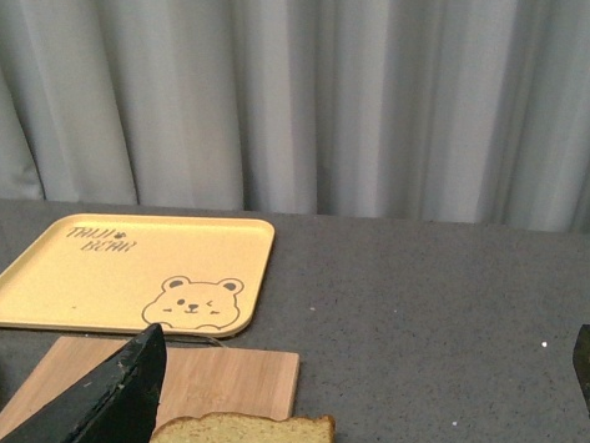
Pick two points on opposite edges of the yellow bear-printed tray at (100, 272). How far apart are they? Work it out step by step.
Actual size ≈ 31.1 cm
Edge pixels: (7, 268), (262, 278)
Apparent size = √((262 − 7)² + (278 − 268)²) = 255 px
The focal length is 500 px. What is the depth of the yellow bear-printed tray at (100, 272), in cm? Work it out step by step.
Depth = focal length × actual size ÷ apparent size = 500 × 31.1 ÷ 255 = 61.0 cm
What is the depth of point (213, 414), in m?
0.392
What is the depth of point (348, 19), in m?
0.629
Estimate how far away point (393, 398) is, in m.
0.442
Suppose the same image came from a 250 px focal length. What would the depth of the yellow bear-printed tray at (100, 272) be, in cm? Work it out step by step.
Depth = focal length × actual size ÷ apparent size = 250 × 31.1 ÷ 255 = 30.5 cm
